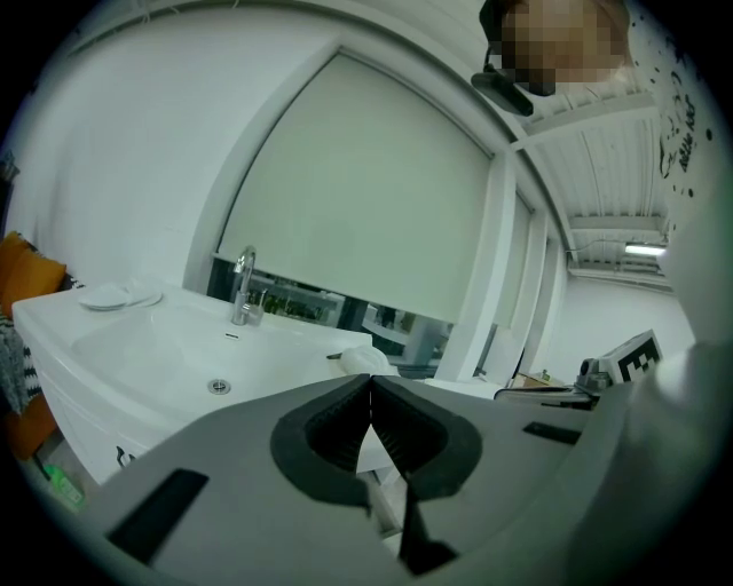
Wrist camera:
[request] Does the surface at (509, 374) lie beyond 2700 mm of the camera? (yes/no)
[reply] No
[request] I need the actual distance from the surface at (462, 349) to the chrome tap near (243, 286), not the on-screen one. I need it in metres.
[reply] ~1.349 m
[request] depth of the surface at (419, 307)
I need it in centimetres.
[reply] ~105.1 cm
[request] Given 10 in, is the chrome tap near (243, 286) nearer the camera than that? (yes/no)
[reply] No
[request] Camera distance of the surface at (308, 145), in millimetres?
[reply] ~664 mm
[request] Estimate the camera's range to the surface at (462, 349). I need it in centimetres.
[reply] ~113.9 cm
